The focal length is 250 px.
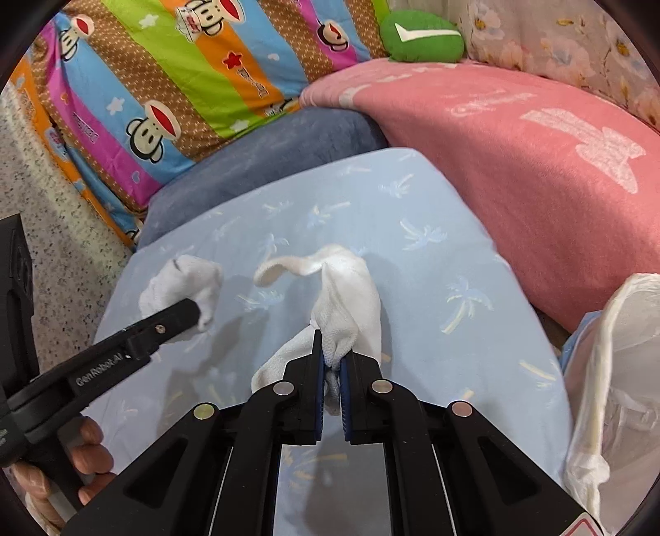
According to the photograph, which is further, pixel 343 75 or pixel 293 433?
pixel 343 75

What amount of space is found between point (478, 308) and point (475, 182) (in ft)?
0.91

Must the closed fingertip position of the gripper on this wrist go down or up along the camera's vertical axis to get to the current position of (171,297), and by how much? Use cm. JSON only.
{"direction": "up", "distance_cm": 2.4}

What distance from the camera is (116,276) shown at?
65.6 cm

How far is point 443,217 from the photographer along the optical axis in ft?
0.78

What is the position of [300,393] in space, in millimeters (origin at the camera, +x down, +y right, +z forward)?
(38, -11, 78)

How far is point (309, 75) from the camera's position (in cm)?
73.4

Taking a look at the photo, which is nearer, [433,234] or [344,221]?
[433,234]

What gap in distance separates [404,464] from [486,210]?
0.42m

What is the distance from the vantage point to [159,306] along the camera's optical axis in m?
0.14

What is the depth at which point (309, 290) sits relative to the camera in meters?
0.23

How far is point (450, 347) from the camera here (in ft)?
0.53

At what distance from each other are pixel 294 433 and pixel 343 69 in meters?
1.11

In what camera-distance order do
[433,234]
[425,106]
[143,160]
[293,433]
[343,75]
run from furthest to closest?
[343,75] → [143,160] → [425,106] → [433,234] → [293,433]

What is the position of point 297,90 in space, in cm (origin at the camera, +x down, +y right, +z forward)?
(-70.4, -13.1, 76.6)

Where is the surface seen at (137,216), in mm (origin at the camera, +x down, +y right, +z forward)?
(-233, -746, 748)

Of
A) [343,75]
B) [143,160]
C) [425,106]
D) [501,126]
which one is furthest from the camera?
[343,75]

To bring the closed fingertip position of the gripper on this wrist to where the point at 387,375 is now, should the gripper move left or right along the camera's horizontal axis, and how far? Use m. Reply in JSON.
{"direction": "right", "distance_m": 0.037}

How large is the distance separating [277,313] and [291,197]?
0.626 feet

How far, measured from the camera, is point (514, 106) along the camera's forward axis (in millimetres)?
277

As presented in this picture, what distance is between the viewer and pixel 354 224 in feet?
0.89

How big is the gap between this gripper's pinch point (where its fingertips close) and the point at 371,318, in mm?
25

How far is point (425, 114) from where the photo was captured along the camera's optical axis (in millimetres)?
364

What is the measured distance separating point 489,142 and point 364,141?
1.269 feet

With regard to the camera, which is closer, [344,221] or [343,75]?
[344,221]

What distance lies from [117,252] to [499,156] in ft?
3.49

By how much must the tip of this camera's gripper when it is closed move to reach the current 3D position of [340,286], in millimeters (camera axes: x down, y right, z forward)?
(-31, 3, 10)
